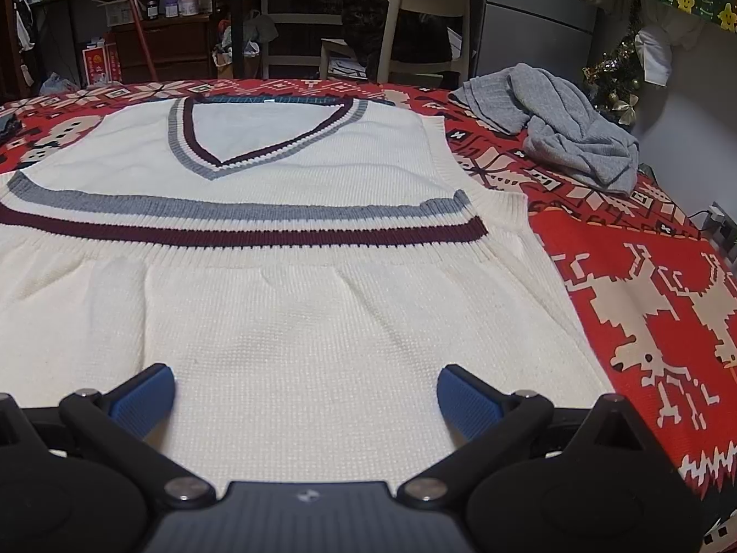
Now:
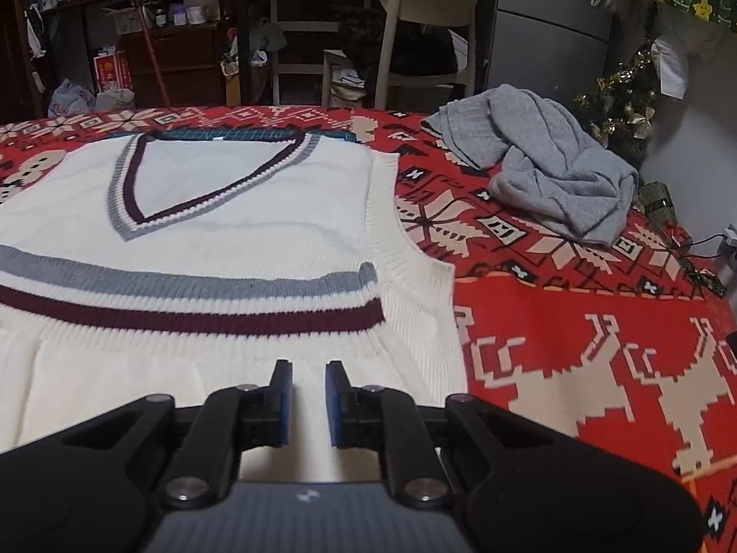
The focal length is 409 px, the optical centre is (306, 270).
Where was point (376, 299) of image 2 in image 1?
[477, 217]
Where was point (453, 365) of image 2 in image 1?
[549, 270]
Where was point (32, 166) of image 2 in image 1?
[64, 129]
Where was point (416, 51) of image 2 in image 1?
[414, 39]
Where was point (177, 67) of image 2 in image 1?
[168, 58]
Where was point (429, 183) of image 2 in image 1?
[473, 142]
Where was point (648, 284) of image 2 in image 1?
[663, 226]
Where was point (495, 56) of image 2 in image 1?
[483, 47]
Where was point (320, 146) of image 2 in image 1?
[370, 109]
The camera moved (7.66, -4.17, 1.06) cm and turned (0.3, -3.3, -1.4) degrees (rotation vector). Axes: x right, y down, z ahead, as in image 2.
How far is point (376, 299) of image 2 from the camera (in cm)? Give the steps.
Same point in image 1: (477, 217)
Lens distortion: too large to triangulate
Estimated depth ≈ 20.6 cm
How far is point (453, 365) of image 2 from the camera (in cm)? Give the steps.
Same point in image 1: (549, 270)
Lens distortion: too large to triangulate
Estimated depth ≈ 18.0 cm
